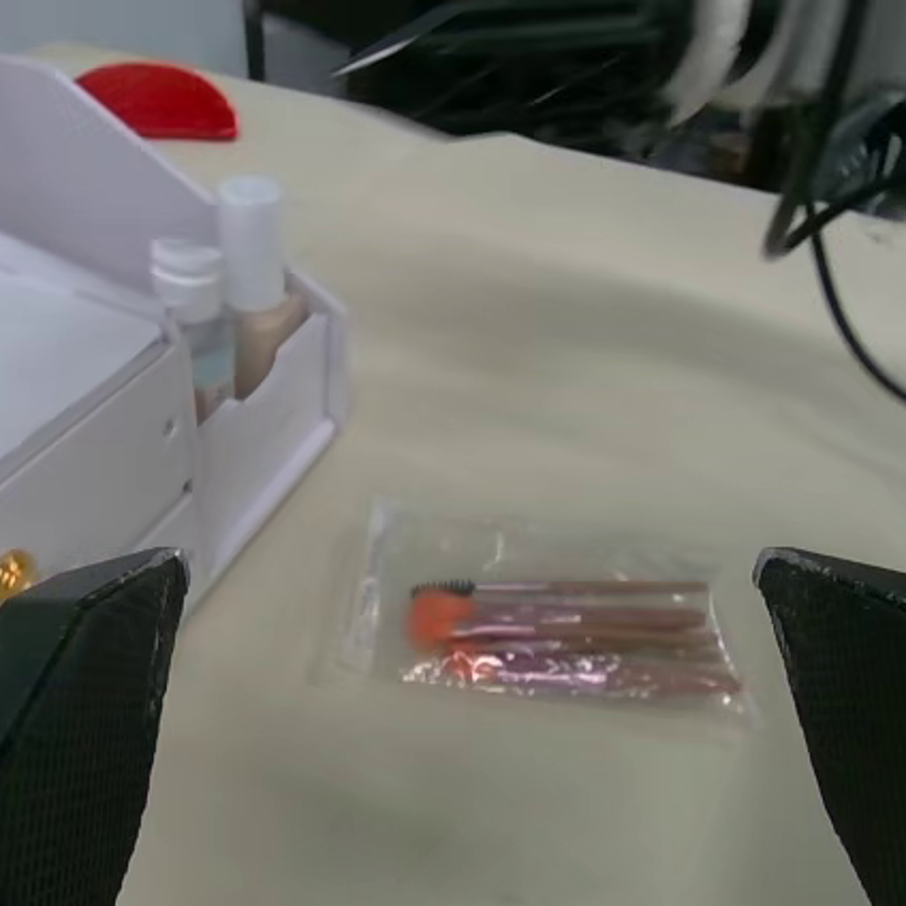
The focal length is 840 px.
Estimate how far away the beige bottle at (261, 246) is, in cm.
31.6
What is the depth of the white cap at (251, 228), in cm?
32.0
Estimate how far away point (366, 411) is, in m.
0.422
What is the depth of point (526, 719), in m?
0.293
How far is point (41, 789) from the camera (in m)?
0.063
